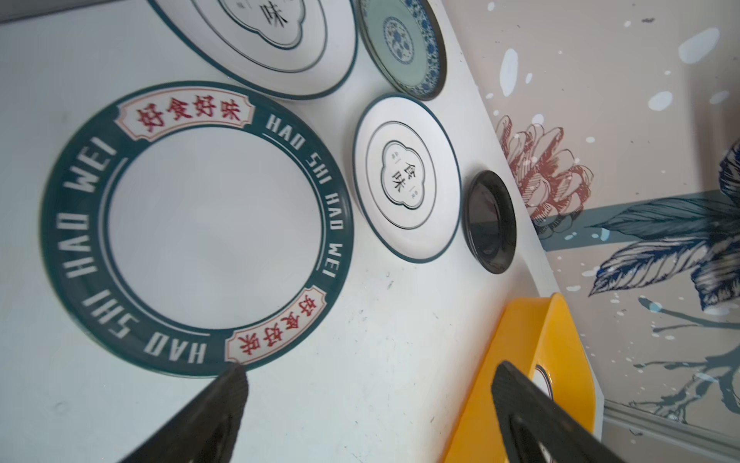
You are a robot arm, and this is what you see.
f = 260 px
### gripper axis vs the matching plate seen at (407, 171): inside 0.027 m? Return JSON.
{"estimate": false}

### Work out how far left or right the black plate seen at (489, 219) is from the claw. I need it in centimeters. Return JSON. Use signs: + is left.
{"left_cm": -19.7}

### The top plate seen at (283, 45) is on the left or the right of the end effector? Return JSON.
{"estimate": "left"}

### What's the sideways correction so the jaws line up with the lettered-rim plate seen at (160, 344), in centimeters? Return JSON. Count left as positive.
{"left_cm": 11.9}

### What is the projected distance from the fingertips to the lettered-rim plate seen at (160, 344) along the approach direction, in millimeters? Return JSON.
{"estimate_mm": 41}

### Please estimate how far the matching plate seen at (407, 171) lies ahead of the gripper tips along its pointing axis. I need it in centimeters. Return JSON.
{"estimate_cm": 24.7}

